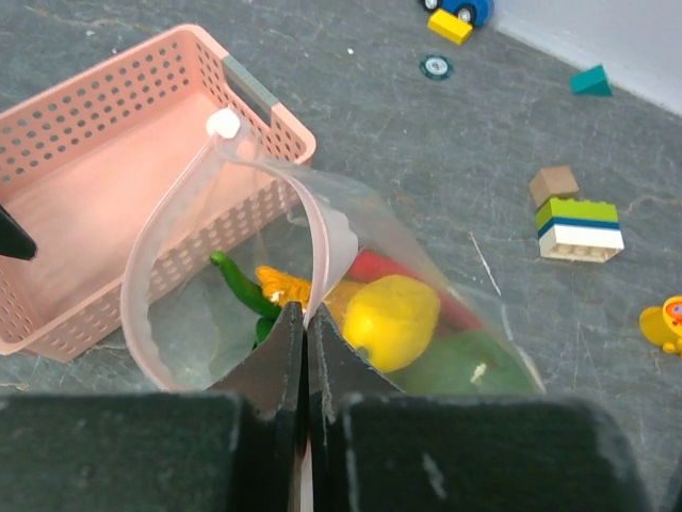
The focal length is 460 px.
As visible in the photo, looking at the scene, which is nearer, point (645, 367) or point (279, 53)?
point (645, 367)

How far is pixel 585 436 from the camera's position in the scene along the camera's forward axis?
0.033 metres

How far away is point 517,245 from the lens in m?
0.470

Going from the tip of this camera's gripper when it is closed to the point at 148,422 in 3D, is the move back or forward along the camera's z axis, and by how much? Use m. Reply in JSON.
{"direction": "back", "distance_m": 0.117}

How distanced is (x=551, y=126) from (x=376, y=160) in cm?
21.1

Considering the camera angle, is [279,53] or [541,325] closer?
[541,325]

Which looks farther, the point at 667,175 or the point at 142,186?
the point at 667,175

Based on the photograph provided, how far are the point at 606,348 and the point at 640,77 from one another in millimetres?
356

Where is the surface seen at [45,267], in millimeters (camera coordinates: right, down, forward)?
(-278, 11, 412)

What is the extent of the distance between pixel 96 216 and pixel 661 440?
1.796ft

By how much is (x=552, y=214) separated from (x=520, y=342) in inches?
5.01

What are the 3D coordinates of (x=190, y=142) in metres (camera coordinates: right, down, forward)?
(-0.163, -0.122, 0.487)

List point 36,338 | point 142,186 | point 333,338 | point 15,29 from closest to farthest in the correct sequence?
point 333,338, point 36,338, point 142,186, point 15,29

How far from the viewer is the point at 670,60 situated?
553 mm

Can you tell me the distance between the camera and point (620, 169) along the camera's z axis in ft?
1.718

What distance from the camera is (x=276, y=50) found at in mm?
560

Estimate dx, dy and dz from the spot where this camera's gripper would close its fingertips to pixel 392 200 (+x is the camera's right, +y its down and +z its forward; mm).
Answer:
(64, -75, 332)

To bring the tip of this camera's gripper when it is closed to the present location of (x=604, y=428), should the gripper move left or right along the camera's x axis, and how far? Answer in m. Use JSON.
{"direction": "right", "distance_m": 0.030}

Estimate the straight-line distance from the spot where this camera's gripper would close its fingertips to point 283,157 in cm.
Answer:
32.1

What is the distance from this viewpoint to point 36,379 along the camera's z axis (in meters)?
0.373

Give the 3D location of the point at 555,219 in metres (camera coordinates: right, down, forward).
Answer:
(0.203, -0.035, 0.449)

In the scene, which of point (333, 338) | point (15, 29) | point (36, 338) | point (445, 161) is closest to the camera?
point (333, 338)

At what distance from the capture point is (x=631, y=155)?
53.4 centimetres

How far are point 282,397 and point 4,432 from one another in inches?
1.88

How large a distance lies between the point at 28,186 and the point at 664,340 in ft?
2.043

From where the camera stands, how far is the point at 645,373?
1.395 ft

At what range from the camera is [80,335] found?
13.75 inches
